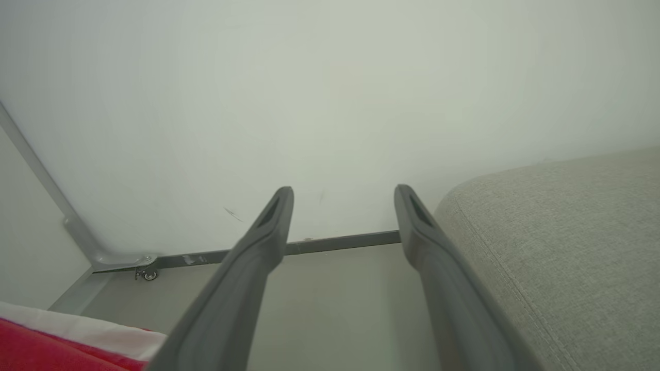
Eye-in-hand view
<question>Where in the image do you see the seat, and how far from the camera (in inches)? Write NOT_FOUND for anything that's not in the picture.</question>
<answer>[567, 247], 8.9 in</answer>
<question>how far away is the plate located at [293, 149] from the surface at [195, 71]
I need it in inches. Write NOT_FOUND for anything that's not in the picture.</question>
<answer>NOT_FOUND</answer>
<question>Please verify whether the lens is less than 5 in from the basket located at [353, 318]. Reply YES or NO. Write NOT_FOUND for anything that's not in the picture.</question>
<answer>NOT_FOUND</answer>
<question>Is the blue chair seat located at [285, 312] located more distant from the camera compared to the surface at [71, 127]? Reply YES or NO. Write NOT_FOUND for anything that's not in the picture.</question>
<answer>NOT_FOUND</answer>
